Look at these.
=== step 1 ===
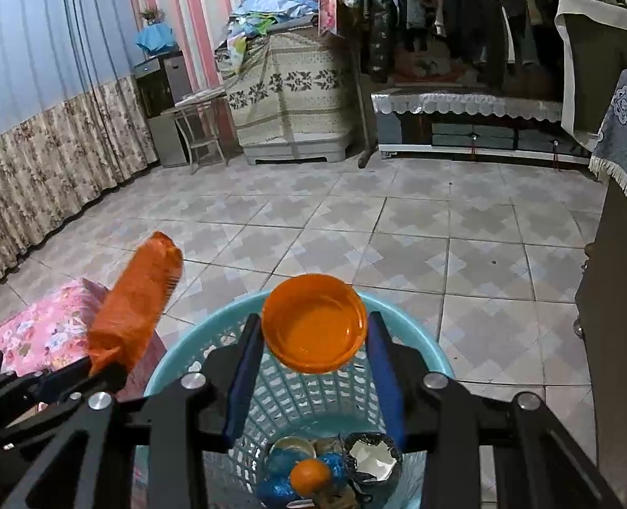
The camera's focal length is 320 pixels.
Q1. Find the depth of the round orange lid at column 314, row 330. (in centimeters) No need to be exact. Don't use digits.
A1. thirteen centimetres

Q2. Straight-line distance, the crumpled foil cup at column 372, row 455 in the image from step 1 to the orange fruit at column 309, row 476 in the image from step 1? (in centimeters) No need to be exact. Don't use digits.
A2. eight centimetres

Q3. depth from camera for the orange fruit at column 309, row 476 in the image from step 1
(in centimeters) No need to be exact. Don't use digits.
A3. thirty centimetres

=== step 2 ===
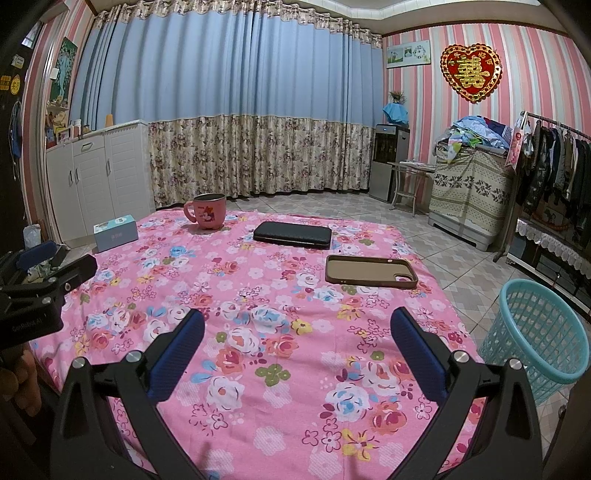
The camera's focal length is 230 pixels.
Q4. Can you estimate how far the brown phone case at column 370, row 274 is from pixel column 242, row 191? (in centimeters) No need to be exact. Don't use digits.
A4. two hundred thirty-seven centimetres

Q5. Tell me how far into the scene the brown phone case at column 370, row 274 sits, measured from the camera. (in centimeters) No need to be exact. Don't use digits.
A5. thirty-five centimetres

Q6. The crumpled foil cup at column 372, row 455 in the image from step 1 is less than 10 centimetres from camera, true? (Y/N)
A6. N

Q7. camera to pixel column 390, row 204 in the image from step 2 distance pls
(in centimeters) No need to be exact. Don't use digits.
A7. two hundred sixty-nine centimetres

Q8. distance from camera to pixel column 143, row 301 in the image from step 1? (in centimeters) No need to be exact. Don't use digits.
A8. eighteen centimetres

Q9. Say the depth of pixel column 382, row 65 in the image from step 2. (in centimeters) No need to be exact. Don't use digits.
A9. two hundred forty-six centimetres

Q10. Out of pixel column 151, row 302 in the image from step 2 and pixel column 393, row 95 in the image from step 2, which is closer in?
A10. pixel column 151, row 302 in the image from step 2

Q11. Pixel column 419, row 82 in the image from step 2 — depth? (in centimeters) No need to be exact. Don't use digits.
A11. two hundred nine centimetres

